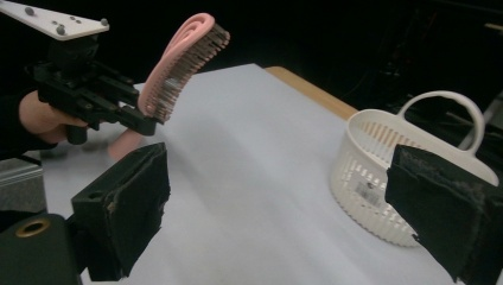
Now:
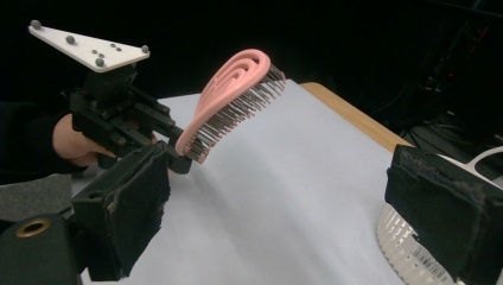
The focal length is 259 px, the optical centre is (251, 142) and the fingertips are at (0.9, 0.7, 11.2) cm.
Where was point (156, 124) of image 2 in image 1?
[121, 94]
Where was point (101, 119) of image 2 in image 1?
[67, 88]
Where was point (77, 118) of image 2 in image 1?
[43, 88]
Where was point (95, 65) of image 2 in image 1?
[56, 33]
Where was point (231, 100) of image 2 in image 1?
[184, 49]
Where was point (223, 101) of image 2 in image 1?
[174, 52]
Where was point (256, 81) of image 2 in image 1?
[202, 34]
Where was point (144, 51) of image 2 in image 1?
[103, 24]
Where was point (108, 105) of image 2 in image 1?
[73, 75]
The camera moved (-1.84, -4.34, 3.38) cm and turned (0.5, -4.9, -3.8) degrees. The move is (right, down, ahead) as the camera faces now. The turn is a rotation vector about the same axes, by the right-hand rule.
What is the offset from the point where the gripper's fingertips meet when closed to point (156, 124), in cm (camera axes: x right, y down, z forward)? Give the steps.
Same point in image 1: (121, 94)
Lens distortion: small
With the camera's turn undone = (121, 94) rotated by (-0.5, 4.9, 3.8) degrees = (151, 91)
Shift in y = 91 − 124 = -33 px
Pixels from centre = 91 − 142 = -51 px
Depth = (focal length × move down − pixels from centre × move ahead) / shift = (259 × (-4.34) − (-51) × 3.38) / (-33) = (-1124.06 − (-172.38)) / (-33) = -951.68 / (-33) = 28.8 cm
Right of the camera = (x − centre x) × depth / focal length = (156 − 251) × 28.8 / 259 = -10.6 cm
Down from the camera = (y − centre y) × depth / focal length = (124 − 142) × 28.8 / 259 = -2.0 cm
From the fingertips = (right, down, depth) − fingertips = (-10.6, -2.0, 28.8) − (0.9, 0.7, 11.2) = (-11.5, -2.7, 17.6) cm
Between the fingers? no
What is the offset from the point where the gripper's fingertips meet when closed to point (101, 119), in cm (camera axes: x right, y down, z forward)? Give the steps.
Same point in image 1: (67, 88)
Lens distortion: small
With the camera's turn undone = (67, 88) rotated by (-0.5, 4.9, 3.8) degrees = (102, 82)
Shift in y = 82 − 119 = -37 px
Pixels from centre = 82 − 142 = -60 px
Depth = (focal length × move down − pixels from centre × move ahead) / shift = (259 × (-4.34) − (-60) × 3.38) / (-37) = (-1124.06 − (-202.8)) / (-37) = -921.26 / (-37) = 24.9 cm
Right of the camera = (x − centre x) × depth / focal length = (101 − 251) × 24.9 / 259 = -14.4 cm
Down from the camera = (y − centre y) × depth / focal length = (119 − 142) × 24.9 / 259 = -2.2 cm
From the fingertips = (right, down, depth) − fingertips = (-14.4, -2.2, 24.9) − (0.9, 0.7, 11.2) = (-15.3, -2.9, 13.7) cm
Between the fingers? no
